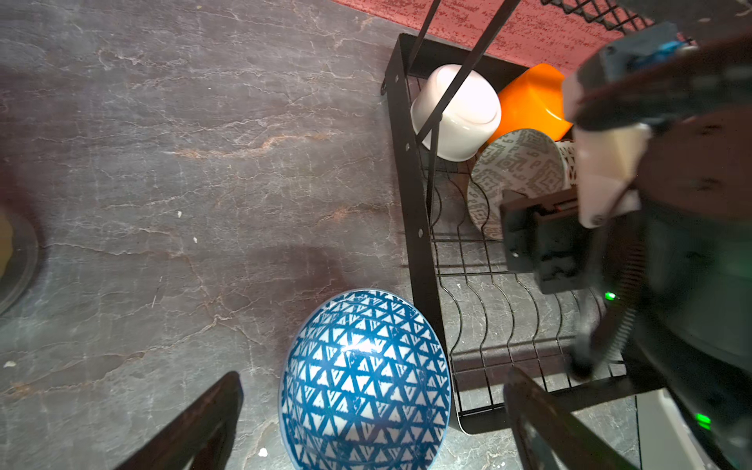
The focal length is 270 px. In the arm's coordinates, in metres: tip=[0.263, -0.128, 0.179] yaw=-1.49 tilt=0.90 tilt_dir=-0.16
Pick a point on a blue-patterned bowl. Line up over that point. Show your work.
Blue-patterned bowl: at (364, 387)
Going straight down, the gripper lands at: (328, 371)
Offset right in the picture ≈ 0.026 m
Offset up in the picture ≈ -0.010 m
Picture right, in the arm's axes = (cos(yaw), sin(yaw)) = (cos(-1.49), sin(-1.49)) = (0.081, -0.997)
Picture up, in the arm's axes = (-sin(yaw), cos(yaw)) = (0.997, 0.081)
Move = offset right × picture right + offset up × picture up = 0.026 × (0.081, -0.997) + (-0.010) × (0.997, 0.081) = (-0.008, -0.027) m
New position = tip + move = (0.263, -0.128) + (-0.008, -0.027) = (0.255, -0.155) m
Length of the move = √((-0.008)² + (-0.027)²) = 0.028 m
Already lined up (within 0.02 m)? 0.028 ≥ 0.02, so no
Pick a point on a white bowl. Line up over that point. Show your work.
White bowl: at (471, 118)
Going straight down, the gripper lands at: (328, 371)
Offset right in the picture ≈ 0.148 m
Offset up in the picture ≈ 0.244 m
Picture right, in the arm's axes = (cos(yaw), sin(yaw)) = (cos(-1.49), sin(-1.49)) = (0.081, -0.997)
Picture up, in the arm's axes = (-sin(yaw), cos(yaw)) = (0.997, 0.081)
Move = offset right × picture right + offset up × picture up = 0.148 × (0.081, -0.997) + 0.244 × (0.997, 0.081) = (0.255, -0.128) m
New position = tip + move = (0.263, -0.128) + (0.255, -0.128) = (0.518, -0.256) m
Length of the move = √(0.255² + (-0.128)²) = 0.285 m
Already lined up (within 0.02 m)? 0.285 ≥ 0.02, so no
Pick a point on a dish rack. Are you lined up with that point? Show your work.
Dish rack: at (499, 325)
Going straight down, the gripper lands at: (328, 371)
Offset right in the picture ≈ 0.209 m
Offset up in the picture ≈ 0.038 m
Picture right, in the arm's axes = (cos(yaw), sin(yaw)) = (cos(-1.49), sin(-1.49)) = (0.081, -0.997)
Picture up, in the arm's axes = (-sin(yaw), cos(yaw)) = (0.997, 0.081)
Move = offset right × picture right + offset up × picture up = 0.209 × (0.081, -0.997) + 0.038 × (0.997, 0.081) = (0.055, -0.205) m
New position = tip + move = (0.263, -0.128) + (0.055, -0.205) = (0.318, -0.333) m
Length of the move = √(0.055² + (-0.205)²) = 0.212 m
Lined up (within 0.02 m)? 0.212 ≥ 0.02, so no
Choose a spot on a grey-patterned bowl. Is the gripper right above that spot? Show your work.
Grey-patterned bowl: at (518, 163)
Going straight down, the gripper lands at: (328, 371)
Offset right in the picture ≈ 0.224 m
Offset up in the picture ≈ 0.214 m
Picture right, in the arm's axes = (cos(yaw), sin(yaw)) = (cos(-1.49), sin(-1.49)) = (0.081, -0.997)
Picture up, in the arm's axes = (-sin(yaw), cos(yaw)) = (0.997, 0.081)
Move = offset right × picture right + offset up × picture up = 0.224 × (0.081, -0.997) + 0.214 × (0.997, 0.081) = (0.232, -0.206) m
New position = tip + move = (0.263, -0.128) + (0.232, -0.206) = (0.495, -0.334) m
Length of the move = √(0.232² + (-0.206)²) = 0.310 m
Lined up (within 0.02 m)? 0.310 ≥ 0.02, so no
